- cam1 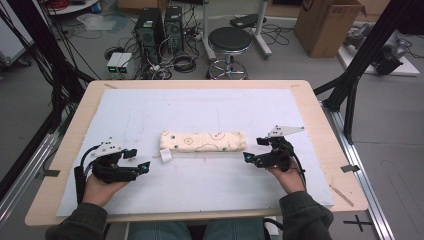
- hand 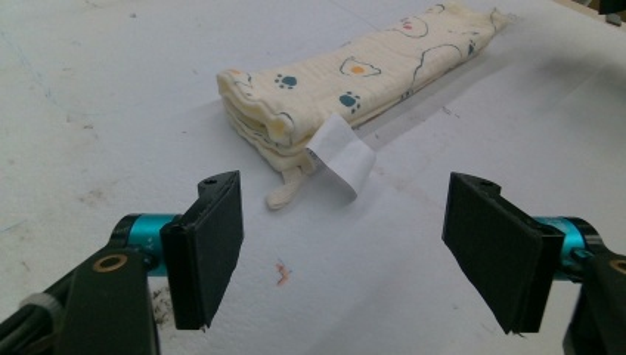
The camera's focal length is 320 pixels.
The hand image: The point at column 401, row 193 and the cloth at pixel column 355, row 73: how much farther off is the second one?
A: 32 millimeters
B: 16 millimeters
A

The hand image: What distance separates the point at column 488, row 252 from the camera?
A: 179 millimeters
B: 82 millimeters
B

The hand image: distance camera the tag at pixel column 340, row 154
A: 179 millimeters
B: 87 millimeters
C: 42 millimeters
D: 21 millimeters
A

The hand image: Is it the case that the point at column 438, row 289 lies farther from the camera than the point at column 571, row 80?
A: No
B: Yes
A

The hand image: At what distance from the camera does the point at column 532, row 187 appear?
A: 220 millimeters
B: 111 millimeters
A

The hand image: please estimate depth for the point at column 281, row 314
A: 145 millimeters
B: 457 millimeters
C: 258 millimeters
A

